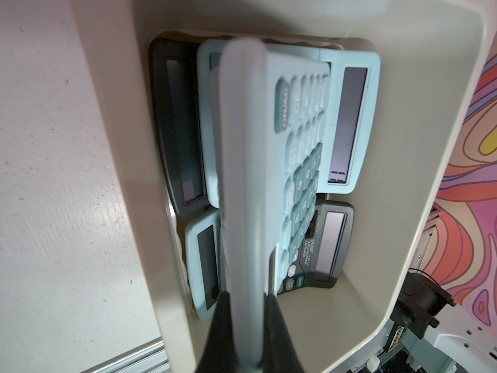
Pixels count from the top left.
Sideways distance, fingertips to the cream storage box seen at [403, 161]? Right by 13.9 cm.
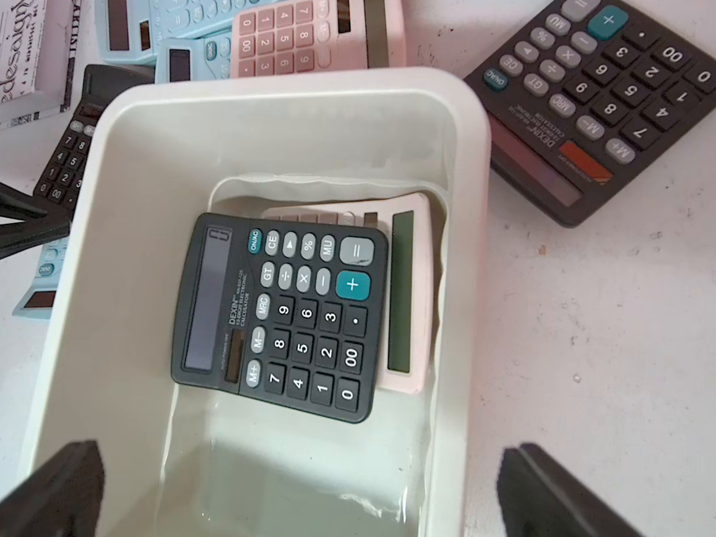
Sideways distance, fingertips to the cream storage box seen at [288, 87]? Left by 1.2 cm.
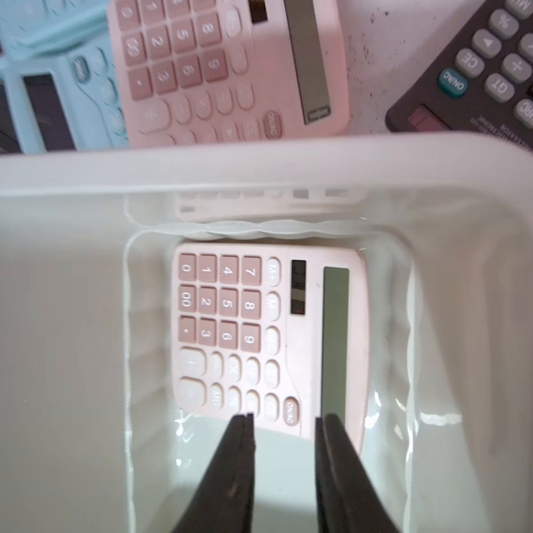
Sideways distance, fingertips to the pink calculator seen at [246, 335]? Left by 3.1 cm.
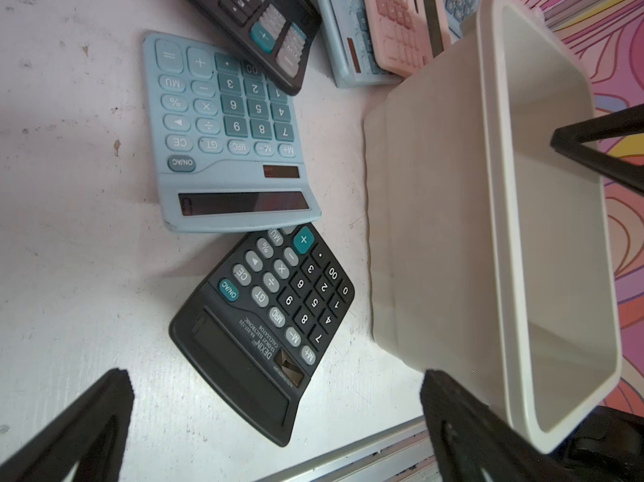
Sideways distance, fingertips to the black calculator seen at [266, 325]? Left by 1.9 cm.
